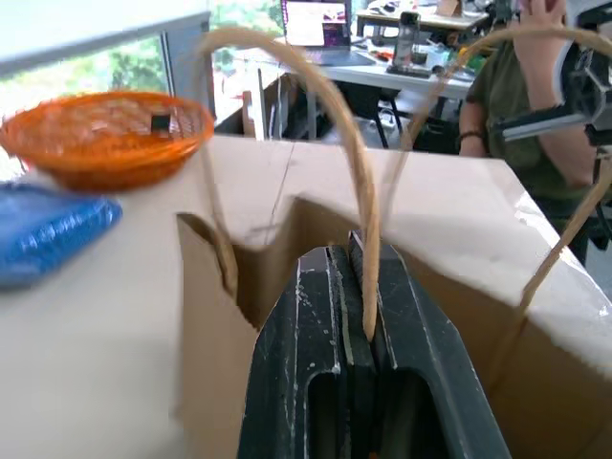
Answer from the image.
1. What is the depth value of pixel [334, 298]?
2.7 in
2. Which is nearer to us in this shot, pixel [501, 73] or pixel [24, 232]?
pixel [24, 232]
3. what is distance between pixel [501, 73] and pixel [35, 276]
39.8 in
